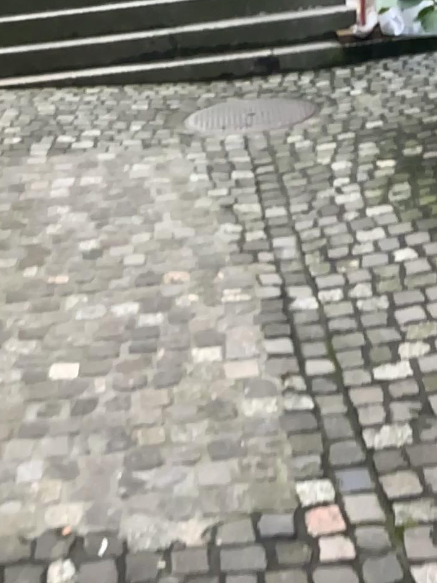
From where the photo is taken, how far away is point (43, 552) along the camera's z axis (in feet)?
7.05

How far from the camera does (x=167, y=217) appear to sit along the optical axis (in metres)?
4.00

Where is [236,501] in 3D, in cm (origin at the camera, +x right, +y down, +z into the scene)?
(4, 49, 228)

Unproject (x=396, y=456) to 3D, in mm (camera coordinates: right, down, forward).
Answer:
(433, 399, 2384)

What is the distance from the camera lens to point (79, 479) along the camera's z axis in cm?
240

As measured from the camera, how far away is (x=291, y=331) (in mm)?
3007

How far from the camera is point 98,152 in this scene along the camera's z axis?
4827mm

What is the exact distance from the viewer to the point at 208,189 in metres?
4.24

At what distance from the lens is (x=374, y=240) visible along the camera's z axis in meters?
3.53

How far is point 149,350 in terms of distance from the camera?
2968 mm

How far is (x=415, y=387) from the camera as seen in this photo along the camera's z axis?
2.65 m

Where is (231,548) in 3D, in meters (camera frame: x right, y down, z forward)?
(0.03, 0.56, 2.13)
